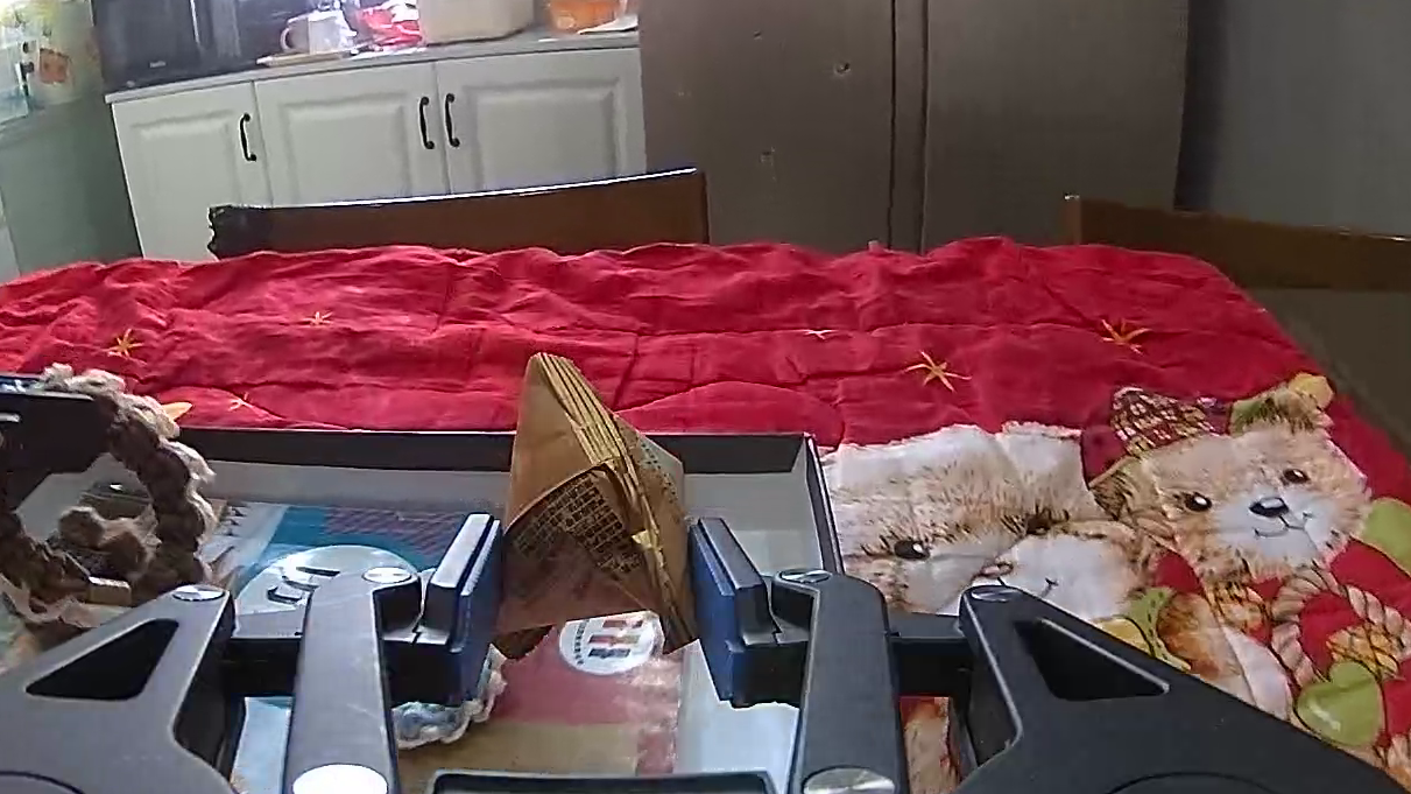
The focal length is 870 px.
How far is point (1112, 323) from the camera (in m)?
0.416
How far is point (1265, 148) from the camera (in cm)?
99.7
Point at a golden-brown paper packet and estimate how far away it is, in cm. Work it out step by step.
Location: (593, 499)
Opposite edges: (582, 375), (594, 615)
Apparent size = √((594 − 582)² + (615 − 375)²) = 240 px
Actual size ≈ 4.0 cm
Depth = focal length × actual size ÷ apparent size = 870 × 4.0 ÷ 240 = 14.5 cm
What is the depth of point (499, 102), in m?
1.731
